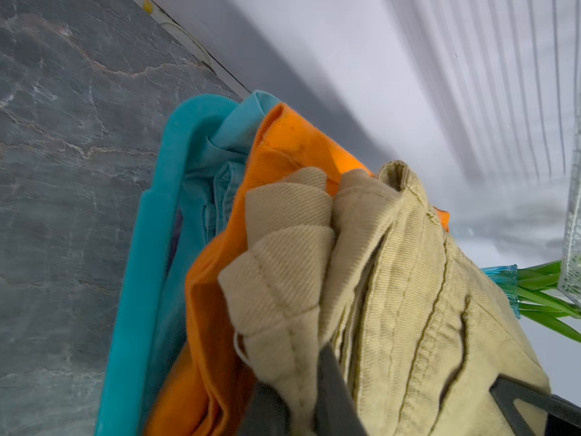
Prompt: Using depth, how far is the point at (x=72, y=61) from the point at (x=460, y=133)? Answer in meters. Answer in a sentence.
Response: Measured in 3D, the distance from the point at (x=72, y=61) to the point at (x=460, y=133) is 0.382 m.

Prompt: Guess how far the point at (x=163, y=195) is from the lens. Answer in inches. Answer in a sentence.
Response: The distance between the lens and the point at (x=163, y=195) is 5.2 in.

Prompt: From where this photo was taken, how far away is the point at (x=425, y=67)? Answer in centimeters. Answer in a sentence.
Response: In camera coordinates, the point at (x=425, y=67) has a depth of 22.8 cm.

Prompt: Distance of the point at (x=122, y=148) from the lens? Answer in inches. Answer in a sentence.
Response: The point at (x=122, y=148) lies at roughly 7.9 in from the camera.

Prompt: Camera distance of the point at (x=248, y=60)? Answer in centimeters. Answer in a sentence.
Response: In this image, the depth of the point at (x=248, y=60) is roughly 25.4 cm.

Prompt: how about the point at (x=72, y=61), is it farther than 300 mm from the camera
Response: no

